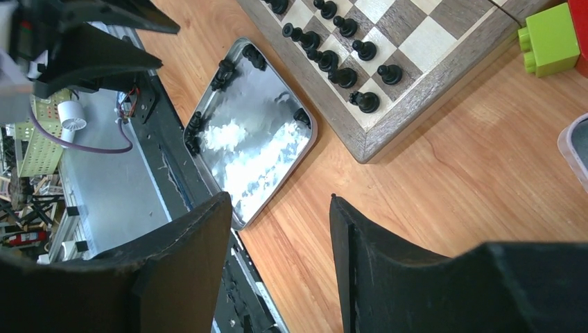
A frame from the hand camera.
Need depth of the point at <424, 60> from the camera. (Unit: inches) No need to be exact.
roughly 9in
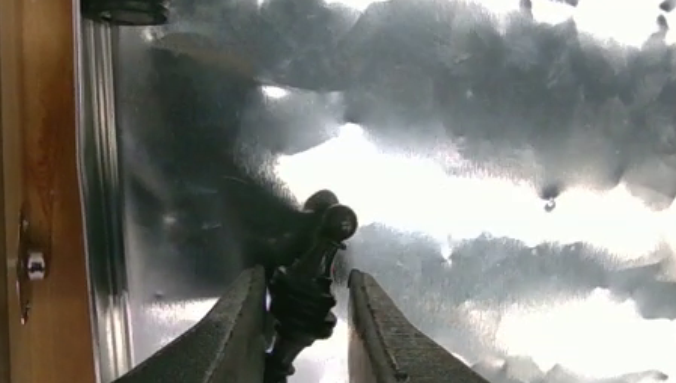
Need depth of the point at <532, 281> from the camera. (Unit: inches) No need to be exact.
roughly 7in
